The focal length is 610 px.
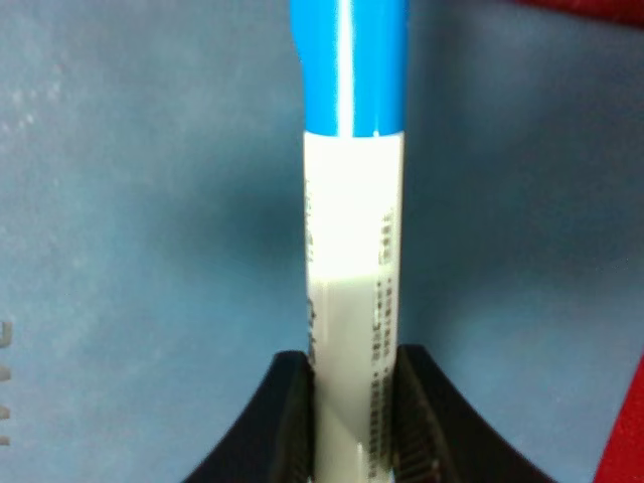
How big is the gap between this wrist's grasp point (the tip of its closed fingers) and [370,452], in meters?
0.030

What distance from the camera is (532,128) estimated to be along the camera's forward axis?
148 millimetres

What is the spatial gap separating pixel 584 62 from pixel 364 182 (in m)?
0.086

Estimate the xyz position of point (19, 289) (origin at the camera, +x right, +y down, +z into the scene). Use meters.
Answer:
(-0.078, 0.011, 0.156)

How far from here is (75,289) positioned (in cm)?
15.7

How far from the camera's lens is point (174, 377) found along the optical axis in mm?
170

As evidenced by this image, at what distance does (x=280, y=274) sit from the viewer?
159mm

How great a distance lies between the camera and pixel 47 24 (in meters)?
0.133

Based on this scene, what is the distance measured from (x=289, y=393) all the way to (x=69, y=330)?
94 millimetres

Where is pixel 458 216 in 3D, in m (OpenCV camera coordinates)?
(0.033, -0.007, 0.153)

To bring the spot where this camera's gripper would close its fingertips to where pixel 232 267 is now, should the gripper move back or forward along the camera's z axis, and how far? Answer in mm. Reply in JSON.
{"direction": "forward", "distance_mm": 34}

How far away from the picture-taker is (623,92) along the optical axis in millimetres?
146

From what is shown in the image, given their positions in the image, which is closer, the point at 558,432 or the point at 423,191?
the point at 423,191

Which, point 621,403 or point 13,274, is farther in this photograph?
point 621,403

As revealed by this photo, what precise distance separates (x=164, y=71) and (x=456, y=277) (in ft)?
0.286

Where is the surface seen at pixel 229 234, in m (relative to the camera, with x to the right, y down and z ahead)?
(-0.025, -0.003, 0.155)

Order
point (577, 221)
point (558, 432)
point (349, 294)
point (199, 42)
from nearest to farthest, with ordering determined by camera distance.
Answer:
point (349, 294), point (199, 42), point (577, 221), point (558, 432)

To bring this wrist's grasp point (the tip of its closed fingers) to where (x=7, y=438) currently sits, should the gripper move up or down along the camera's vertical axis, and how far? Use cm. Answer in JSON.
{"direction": "down", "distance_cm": 2.3}

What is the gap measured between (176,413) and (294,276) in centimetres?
5.4

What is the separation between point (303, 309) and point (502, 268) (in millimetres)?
54

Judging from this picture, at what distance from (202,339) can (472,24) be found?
0.104 metres

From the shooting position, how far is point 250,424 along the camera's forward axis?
0.084m

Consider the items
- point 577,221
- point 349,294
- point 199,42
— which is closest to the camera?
point 349,294

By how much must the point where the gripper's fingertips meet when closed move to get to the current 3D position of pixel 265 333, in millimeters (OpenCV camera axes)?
(-21, -6, 43)

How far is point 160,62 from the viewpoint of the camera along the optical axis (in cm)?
13.9

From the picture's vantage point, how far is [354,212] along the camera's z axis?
0.088 metres
